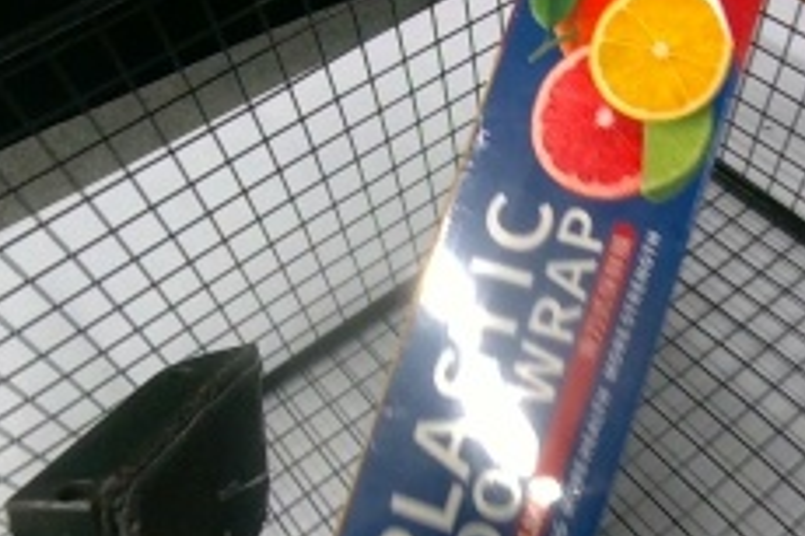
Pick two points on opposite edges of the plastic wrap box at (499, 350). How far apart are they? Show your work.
Actual size: about 4.9 cm
Endpoints: (413, 321), (639, 397)
Size in the image = sqrt((639 - 413)^2 + (397 - 321)^2) = 238 px
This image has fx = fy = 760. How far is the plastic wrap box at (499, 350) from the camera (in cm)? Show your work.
Depth = focal length * actual size / size in the image = 760 * 4.9 / 238 = 15.6 cm
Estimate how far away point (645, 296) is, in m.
0.154
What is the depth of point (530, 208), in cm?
15.9
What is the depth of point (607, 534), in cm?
25.7
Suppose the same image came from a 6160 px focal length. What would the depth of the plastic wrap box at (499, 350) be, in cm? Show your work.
Depth = focal length * actual size / size in the image = 6160 * 4.9 / 238 = 126.8 cm
